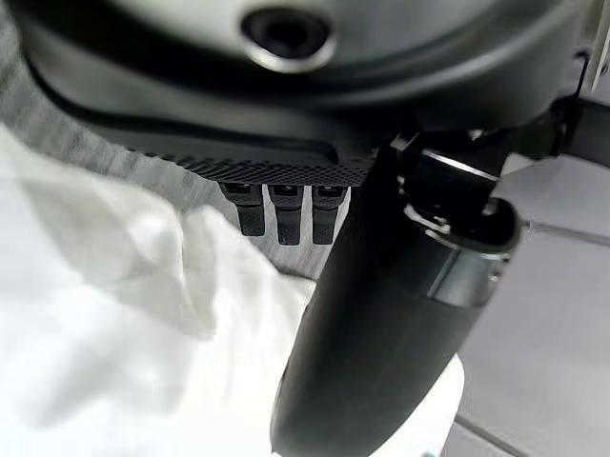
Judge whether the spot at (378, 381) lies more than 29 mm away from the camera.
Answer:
Yes.
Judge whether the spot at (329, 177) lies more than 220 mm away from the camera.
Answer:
No.
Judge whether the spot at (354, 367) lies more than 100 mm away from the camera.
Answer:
No.
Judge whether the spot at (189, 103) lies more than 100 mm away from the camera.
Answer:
No.
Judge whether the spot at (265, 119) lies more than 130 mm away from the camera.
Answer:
No.
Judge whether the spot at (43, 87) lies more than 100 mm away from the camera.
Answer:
No.
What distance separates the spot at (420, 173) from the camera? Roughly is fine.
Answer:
It's about 57 mm away.
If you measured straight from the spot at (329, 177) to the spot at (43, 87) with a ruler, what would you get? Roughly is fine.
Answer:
Roughly 73 mm in a straight line.
